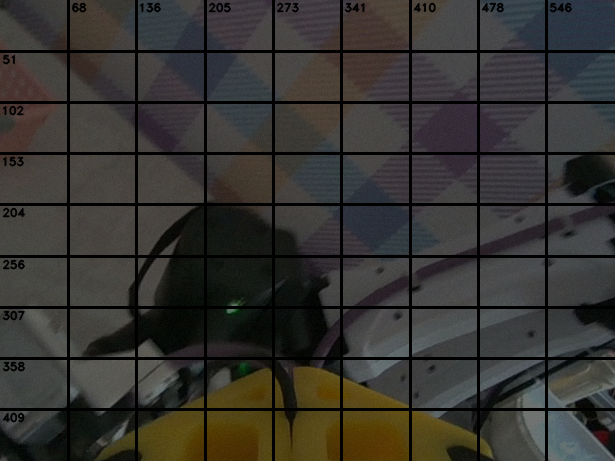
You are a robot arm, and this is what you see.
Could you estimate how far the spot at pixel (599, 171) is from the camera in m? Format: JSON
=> {"result_m": 0.310}
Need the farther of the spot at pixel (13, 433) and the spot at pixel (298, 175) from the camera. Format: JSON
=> {"result": "spot at pixel (298, 175)"}
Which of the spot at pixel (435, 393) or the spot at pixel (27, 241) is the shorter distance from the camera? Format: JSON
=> {"result": "spot at pixel (435, 393)"}
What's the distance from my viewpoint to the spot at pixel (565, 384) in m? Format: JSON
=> {"result_m": 0.955}
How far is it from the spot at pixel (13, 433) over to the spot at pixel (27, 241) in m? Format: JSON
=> {"result_m": 0.386}
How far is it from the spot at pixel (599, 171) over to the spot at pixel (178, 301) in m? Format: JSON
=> {"result_m": 0.267}
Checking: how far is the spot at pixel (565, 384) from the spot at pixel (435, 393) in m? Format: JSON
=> {"result_m": 0.693}
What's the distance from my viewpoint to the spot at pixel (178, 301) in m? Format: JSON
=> {"result_m": 0.240}
